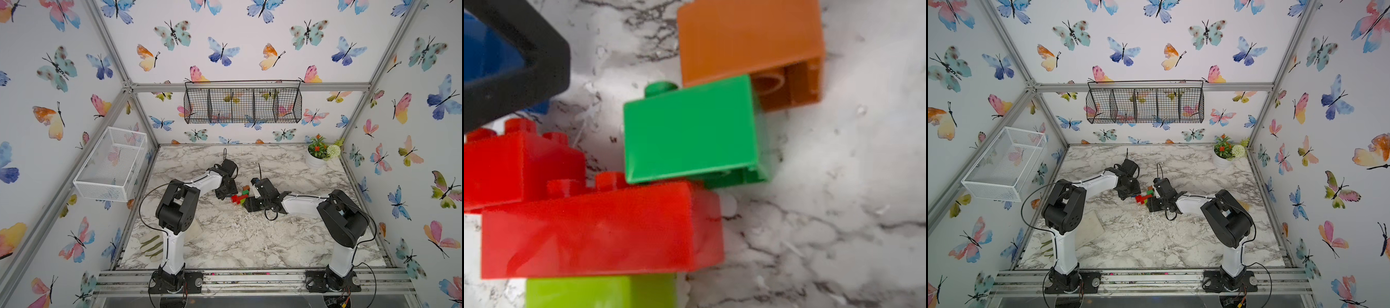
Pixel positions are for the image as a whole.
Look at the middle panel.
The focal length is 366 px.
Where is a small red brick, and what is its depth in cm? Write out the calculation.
Position in the image: (505, 170)
Edge pixels: (503, 133), (518, 203)
Apparent span = √((518 - 503)² + (203 - 133)²) = 72 px
Physical span ≈ 1.9 cm
Distance = focal length · physical span / apparent span = 366 · 1.9 / 72 = 9.7 cm
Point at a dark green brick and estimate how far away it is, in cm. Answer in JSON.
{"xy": [690, 136], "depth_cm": 8.4}
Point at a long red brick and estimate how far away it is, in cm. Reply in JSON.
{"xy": [600, 230], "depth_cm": 9.0}
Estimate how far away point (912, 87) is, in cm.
9.6
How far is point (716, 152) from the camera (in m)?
0.08
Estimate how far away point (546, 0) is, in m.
0.14
